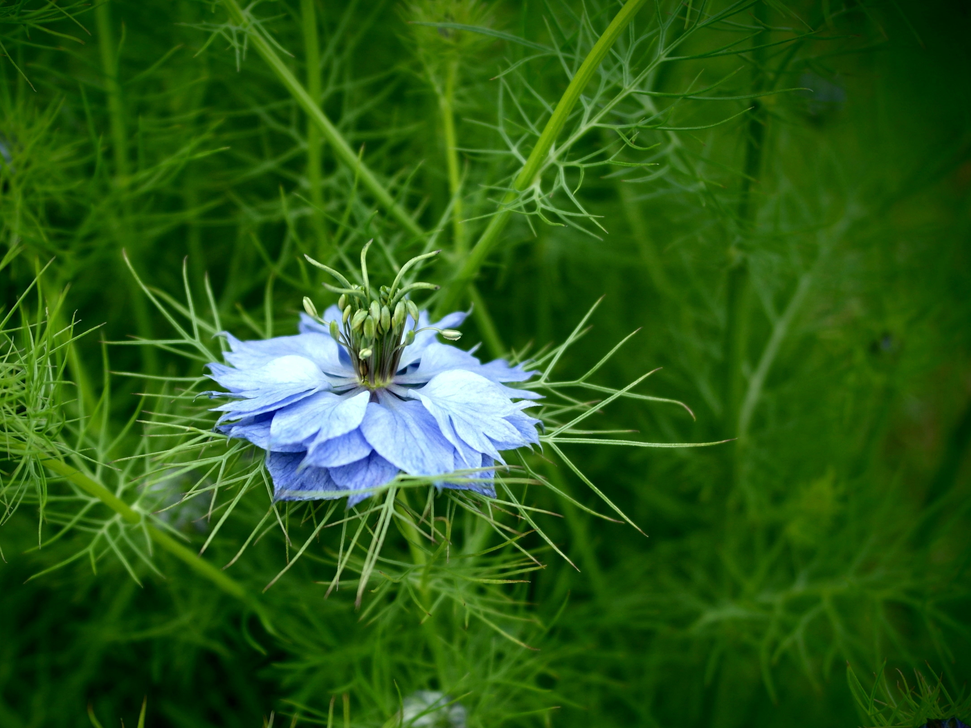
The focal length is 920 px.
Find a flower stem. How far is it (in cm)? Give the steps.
Position in the image: (451, 156)
Endpoints: (446, 65), (459, 257)
Size in the image = √((459 - 446)² + (257 - 65)²) = 192 px
Actual size ≈ 3.2 cm
Depth = focal length × actual size / size in the image = 920 × 3.2 / 192 = 15.3 cm
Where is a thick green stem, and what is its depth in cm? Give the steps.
Position in the image: (154, 533)
Endpoints: (44, 459), (268, 619)
Size in the image = √((268 - 44)² + (619 - 459)²) = 275 px
Actual size ≈ 4.0 cm
Depth = focal length × actual size / size in the image = 920 × 4.0 / 275 = 13.4 cm
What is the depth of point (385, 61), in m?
0.221
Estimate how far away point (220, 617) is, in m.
0.181
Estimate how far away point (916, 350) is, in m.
0.202
